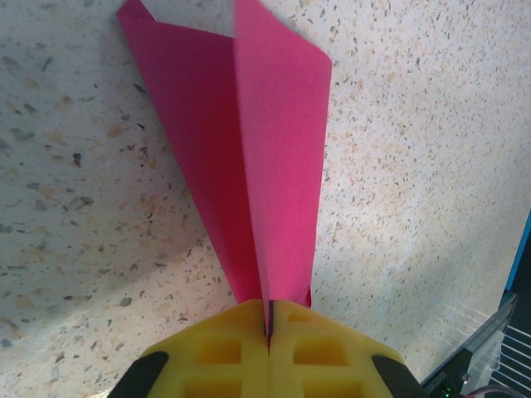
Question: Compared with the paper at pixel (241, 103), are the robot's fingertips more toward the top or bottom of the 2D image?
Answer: Bottom

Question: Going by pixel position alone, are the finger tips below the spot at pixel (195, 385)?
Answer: No

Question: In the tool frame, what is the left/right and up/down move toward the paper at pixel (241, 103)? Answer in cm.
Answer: Left: 1.0 centimeters, up: 5.3 centimeters

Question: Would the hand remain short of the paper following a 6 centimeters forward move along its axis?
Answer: No

